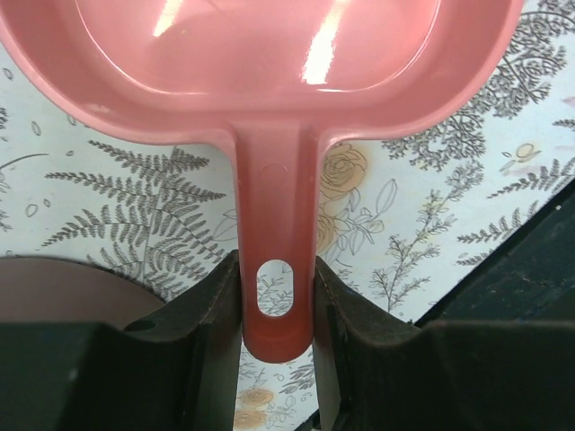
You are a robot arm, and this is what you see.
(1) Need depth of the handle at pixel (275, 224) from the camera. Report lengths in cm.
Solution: Approximately 11.2 cm.
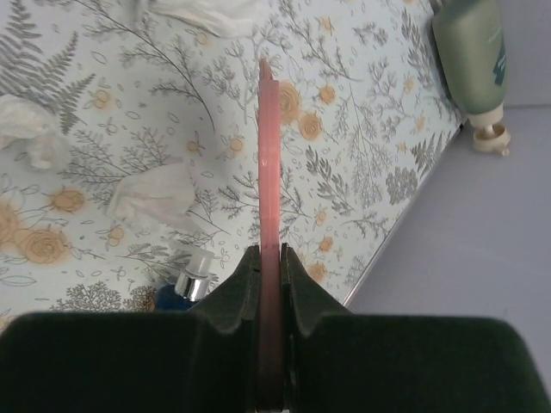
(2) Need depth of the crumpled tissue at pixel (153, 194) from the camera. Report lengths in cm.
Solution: Approximately 29.0 cm.
